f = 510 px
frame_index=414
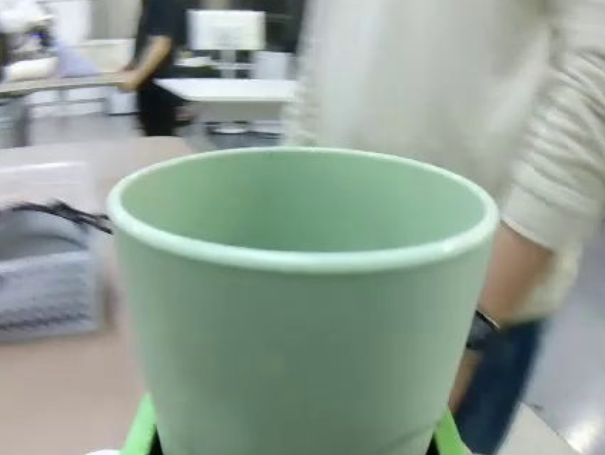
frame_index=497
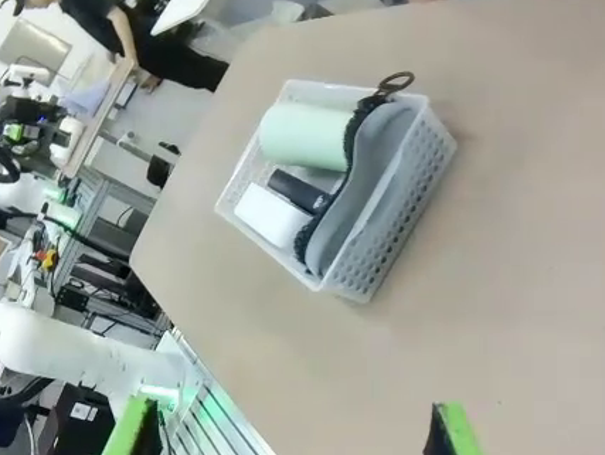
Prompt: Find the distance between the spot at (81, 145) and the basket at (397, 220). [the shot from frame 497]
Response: 2083 mm

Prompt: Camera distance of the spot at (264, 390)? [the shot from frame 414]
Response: 78 mm

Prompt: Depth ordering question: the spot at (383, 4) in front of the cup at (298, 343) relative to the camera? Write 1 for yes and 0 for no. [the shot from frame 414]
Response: 0

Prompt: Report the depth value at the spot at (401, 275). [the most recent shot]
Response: 501 mm

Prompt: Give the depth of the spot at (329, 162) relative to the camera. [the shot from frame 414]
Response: 134 mm

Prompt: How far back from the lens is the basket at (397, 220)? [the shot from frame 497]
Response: 494 mm

